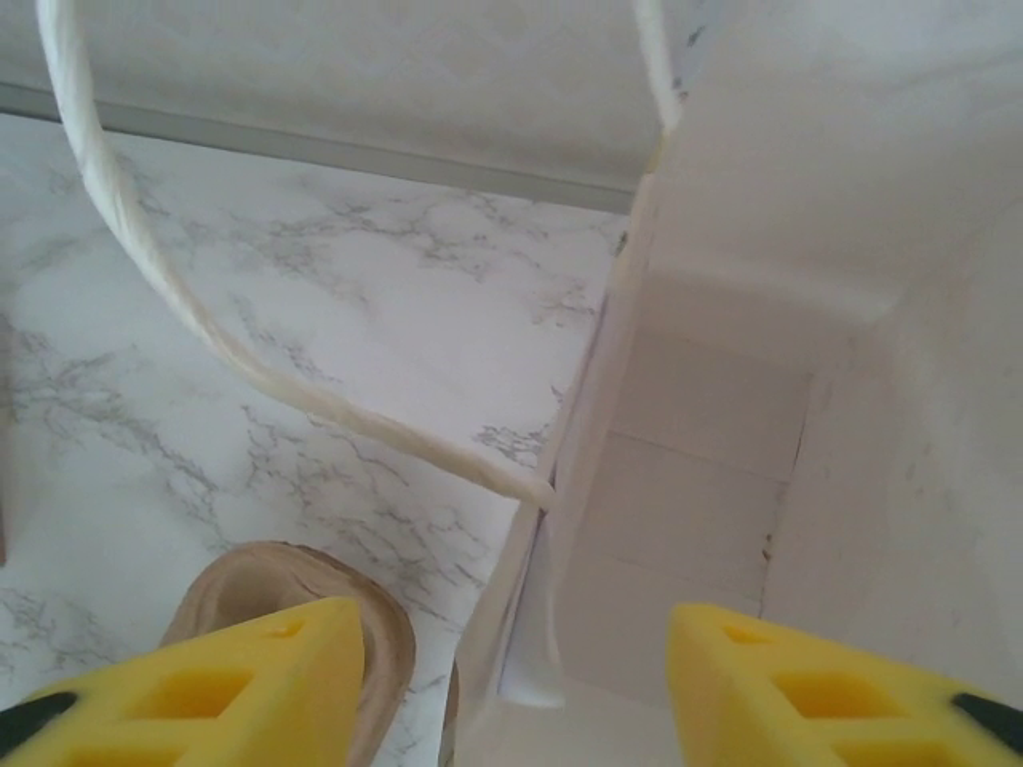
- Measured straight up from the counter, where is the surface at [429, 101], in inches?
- ~1.8 in.
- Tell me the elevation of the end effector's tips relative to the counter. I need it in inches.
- ~10.7 in.
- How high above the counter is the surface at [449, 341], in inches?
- ~0.0 in.
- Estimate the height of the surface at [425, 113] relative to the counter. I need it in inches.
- ~1.3 in.
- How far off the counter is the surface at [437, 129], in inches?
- ~0.7 in.
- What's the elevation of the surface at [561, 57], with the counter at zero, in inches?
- ~3.9 in.
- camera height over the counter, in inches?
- ~14.6 in.
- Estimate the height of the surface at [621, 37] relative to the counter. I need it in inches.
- ~4.7 in.
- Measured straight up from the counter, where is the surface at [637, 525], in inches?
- ~0.0 in.
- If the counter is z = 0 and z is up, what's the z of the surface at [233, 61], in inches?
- ~2.3 in.
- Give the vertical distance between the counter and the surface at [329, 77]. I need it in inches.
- ~2.1 in.
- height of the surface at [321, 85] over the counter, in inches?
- ~1.8 in.
